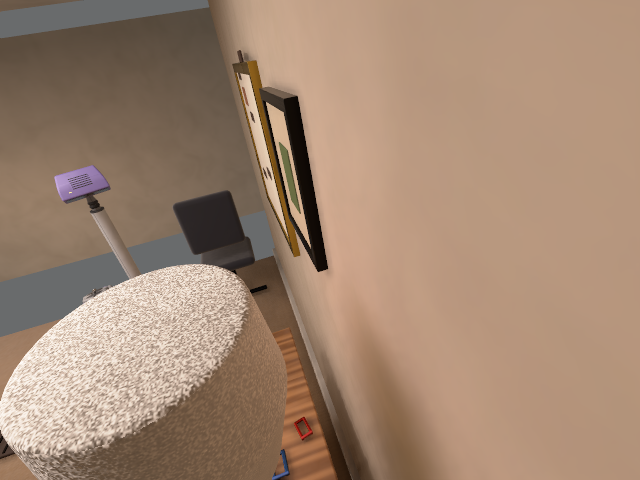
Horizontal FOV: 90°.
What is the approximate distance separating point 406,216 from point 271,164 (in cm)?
93.4

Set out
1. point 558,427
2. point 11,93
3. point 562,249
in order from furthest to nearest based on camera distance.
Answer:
point 11,93, point 558,427, point 562,249

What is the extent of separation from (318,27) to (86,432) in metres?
0.553

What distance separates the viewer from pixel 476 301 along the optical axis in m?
0.256

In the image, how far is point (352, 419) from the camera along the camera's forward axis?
129.3 cm

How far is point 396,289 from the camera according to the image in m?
0.416

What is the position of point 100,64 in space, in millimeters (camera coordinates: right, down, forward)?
(-2564, -2050, 3710)

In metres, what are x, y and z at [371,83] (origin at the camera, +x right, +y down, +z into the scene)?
(0.052, -0.158, 0.320)

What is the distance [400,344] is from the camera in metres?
0.463

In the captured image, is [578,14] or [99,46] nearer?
[578,14]

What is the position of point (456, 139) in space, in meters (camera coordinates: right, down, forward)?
(0.096, -0.071, 0.224)

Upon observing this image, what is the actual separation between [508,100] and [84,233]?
18.152ft

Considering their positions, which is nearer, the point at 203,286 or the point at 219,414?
the point at 219,414

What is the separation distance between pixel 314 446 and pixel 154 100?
437.0 cm

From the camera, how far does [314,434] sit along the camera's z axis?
1.124m

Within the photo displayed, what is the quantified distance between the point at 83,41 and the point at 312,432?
4.634 metres

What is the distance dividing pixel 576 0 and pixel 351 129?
287 mm

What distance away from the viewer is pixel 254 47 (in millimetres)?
973

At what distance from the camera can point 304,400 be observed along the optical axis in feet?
4.062

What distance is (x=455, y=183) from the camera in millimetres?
239

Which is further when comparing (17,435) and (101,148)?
(101,148)

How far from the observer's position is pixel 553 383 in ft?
0.663

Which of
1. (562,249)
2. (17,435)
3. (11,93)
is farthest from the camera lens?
(11,93)
